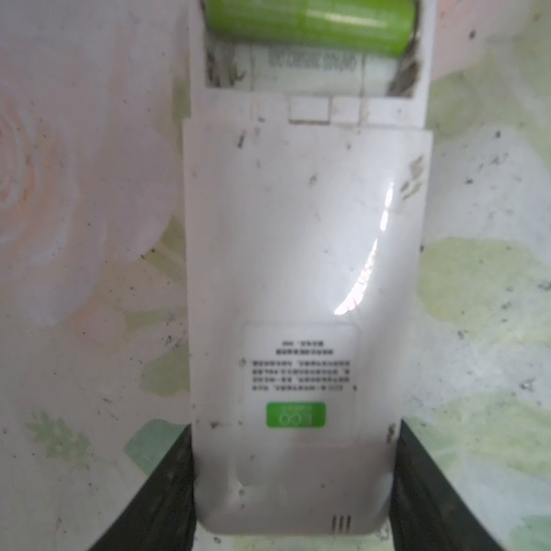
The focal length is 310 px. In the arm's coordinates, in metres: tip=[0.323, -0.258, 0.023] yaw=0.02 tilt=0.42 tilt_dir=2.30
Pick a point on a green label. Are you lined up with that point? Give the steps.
Green label: at (285, 414)
Spot straight below the gripper: (292, 444)
Error right in the picture ≈ 0.002 m
Error up in the picture ≈ 0.017 m
Picture right, in the arm's axes = (cos(yaw), sin(yaw)) = (cos(0.02), sin(0.02)) = (1.000, 0.020)
Picture up, in the arm's axes = (-sin(yaw), cos(yaw)) = (-0.020, 1.000)
Move = error right * picture right + error up * picture up = 0.002 * (1.000, 0.020) + 0.017 * (-0.020, 1.000) = (0.002, 0.017) m
Goal = tip + move = (0.323, -0.258) + (0.002, 0.017) = (0.325, -0.241) m
Distance to move = sqrt(0.002^2 + 0.017^2) = 0.017 m
Lined up (within 0.02 m)? 0.017 < 0.02, so yes
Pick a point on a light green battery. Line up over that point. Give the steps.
Light green battery: at (365, 25)
Spot straight below the gripper: (292, 444)
Error right in the picture ≈ 0.019 m
Error up in the picture ≈ 0.102 m
Picture right, in the arm's axes = (cos(yaw), sin(yaw)) = (cos(0.02), sin(0.02)) = (1.000, 0.020)
Picture up, in the arm's axes = (-sin(yaw), cos(yaw)) = (-0.020, 1.000)
Move = error right * picture right + error up * picture up = 0.019 * (1.000, 0.020) + 0.102 * (-0.020, 1.000) = (0.017, 0.102) m
Goal = tip + move = (0.323, -0.258) + (0.017, 0.102) = (0.340, -0.156) m
Distance to move = sqrt(0.017^2 + 0.102^2) = 0.103 m
Lined up before moving (within 0.02 m)? 0.103 >= 0.02, so no
